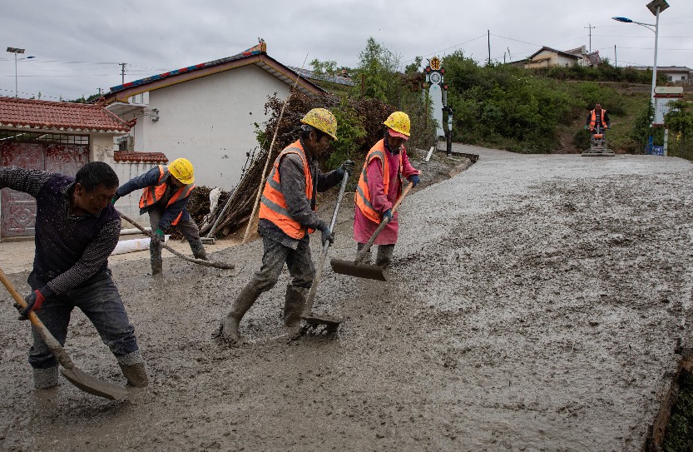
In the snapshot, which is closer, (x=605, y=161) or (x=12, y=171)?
(x=12, y=171)

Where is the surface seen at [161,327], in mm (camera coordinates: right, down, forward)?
(-1536, 845, 4439)

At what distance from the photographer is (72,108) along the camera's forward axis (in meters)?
10.6

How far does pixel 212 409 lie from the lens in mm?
2924

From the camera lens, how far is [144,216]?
11593 millimetres

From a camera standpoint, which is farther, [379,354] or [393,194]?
[393,194]

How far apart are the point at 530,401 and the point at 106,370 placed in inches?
106

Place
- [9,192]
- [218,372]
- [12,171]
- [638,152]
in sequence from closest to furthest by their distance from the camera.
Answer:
1. [12,171]
2. [218,372]
3. [9,192]
4. [638,152]

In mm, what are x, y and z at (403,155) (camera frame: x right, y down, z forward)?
(543, -678, 5059)

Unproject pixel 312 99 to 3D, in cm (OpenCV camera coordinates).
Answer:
(-67, -250, 1048)

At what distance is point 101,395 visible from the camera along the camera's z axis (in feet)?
9.34

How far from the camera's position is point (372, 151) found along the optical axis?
16.1 ft

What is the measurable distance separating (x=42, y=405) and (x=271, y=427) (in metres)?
1.41

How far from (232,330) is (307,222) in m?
0.99

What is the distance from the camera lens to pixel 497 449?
239cm

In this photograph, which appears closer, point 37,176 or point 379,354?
point 37,176

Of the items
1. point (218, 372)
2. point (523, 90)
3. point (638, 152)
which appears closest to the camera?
point (218, 372)

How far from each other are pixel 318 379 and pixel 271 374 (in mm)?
318

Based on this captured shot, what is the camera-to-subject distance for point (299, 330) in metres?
3.87

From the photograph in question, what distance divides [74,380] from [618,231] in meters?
4.81

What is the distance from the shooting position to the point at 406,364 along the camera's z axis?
3.28 metres

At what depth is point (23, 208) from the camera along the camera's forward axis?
398 inches

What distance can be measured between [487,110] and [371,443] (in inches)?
890
